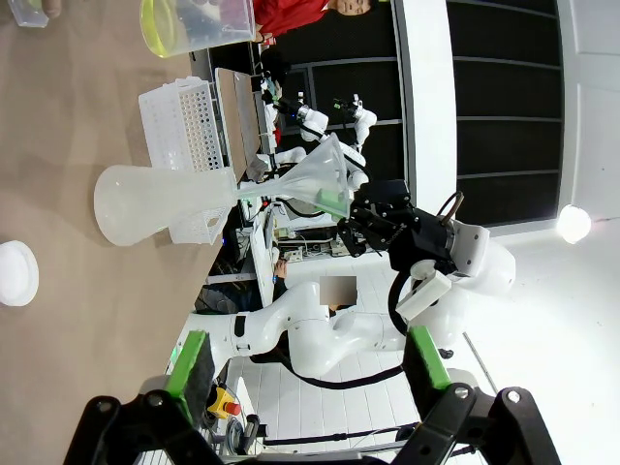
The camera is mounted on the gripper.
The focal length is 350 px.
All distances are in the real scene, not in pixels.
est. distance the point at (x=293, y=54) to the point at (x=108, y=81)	4.1 m
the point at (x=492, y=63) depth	3.9 m
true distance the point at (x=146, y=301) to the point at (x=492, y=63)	5.1 m
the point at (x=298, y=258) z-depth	5.1 m
